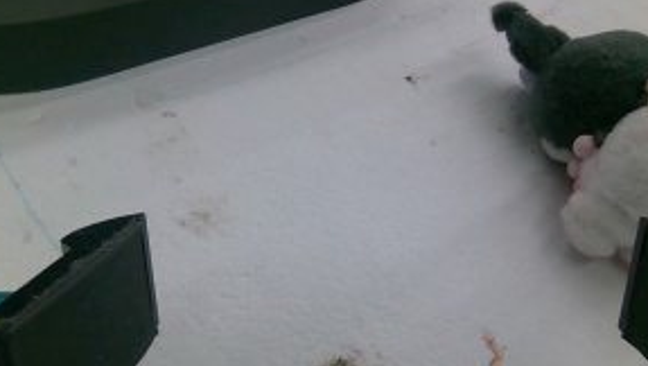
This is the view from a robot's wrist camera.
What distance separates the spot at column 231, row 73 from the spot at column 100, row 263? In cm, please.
around 16.9 centimetres
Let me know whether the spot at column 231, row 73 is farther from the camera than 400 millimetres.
nope
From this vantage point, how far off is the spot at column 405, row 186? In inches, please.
around 7.8 inches
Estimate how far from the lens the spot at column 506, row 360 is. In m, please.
around 0.153 metres
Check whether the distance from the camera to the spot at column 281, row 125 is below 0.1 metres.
nope
